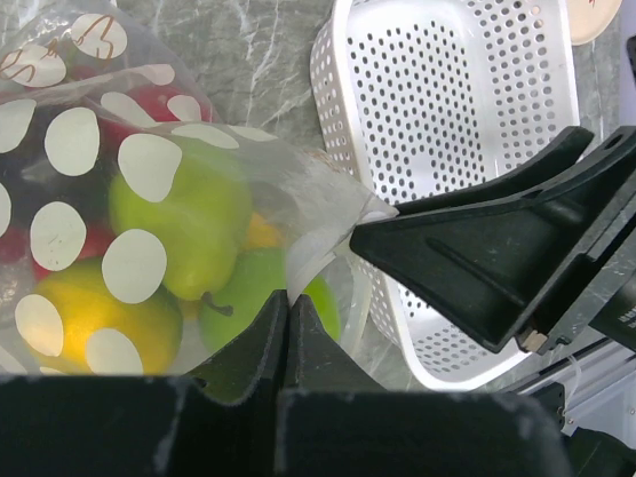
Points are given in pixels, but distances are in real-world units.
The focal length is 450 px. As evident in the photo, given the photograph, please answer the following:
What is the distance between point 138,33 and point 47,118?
122mm

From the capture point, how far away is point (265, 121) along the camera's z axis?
14.21 inches

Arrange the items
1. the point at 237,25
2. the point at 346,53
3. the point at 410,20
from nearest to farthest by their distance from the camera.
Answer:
the point at 346,53 → the point at 237,25 → the point at 410,20

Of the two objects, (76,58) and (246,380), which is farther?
(76,58)

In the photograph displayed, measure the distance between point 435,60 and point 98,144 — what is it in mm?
343

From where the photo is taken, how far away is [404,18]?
1.336 feet

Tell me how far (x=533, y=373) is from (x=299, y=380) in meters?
0.585

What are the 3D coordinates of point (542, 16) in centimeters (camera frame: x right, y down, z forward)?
(19.8, -19.5, 39.7)

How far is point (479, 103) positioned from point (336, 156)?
0.647 feet

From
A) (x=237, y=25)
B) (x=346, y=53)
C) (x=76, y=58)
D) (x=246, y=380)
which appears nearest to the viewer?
(x=246, y=380)

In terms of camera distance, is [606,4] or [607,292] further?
[606,4]

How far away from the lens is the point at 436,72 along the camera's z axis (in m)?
0.432

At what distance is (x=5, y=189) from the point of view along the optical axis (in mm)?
188

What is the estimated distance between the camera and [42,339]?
17.9cm

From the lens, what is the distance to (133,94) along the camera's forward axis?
0.238 m

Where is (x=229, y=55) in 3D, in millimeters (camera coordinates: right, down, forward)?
(-67, -139, 341)

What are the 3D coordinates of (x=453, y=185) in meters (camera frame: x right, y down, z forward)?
(0.138, -0.053, 0.458)

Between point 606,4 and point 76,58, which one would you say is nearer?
point 76,58

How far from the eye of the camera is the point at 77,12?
0.270m

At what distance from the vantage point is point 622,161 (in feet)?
0.544

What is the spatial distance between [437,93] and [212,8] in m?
0.221

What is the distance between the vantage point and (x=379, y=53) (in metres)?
0.399

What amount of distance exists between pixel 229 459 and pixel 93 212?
15.7cm
